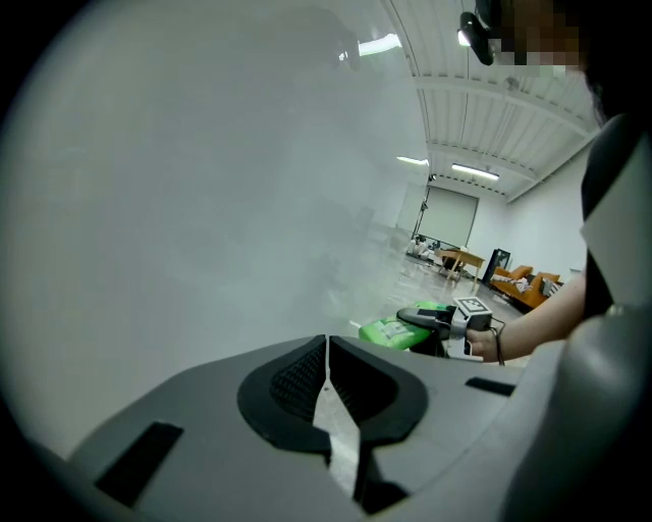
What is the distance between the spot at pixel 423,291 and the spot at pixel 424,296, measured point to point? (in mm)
128 mm

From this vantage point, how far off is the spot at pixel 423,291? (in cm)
101.9 cm

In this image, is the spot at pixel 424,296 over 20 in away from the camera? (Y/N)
Y

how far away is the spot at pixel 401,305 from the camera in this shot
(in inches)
26.3 in

